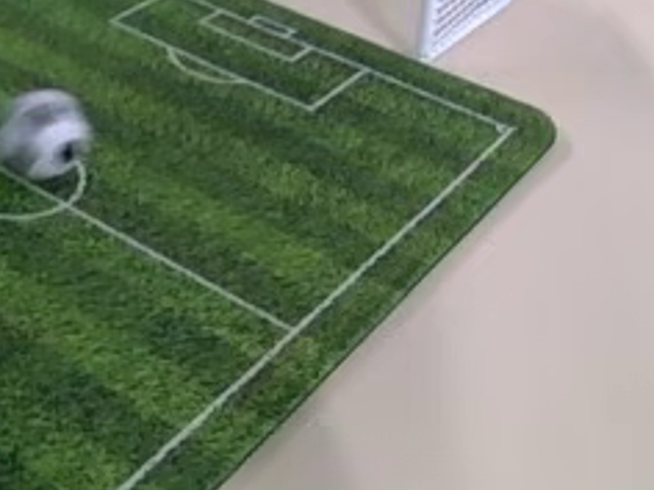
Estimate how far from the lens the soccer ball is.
27.7 cm.
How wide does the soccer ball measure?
2.2 cm.
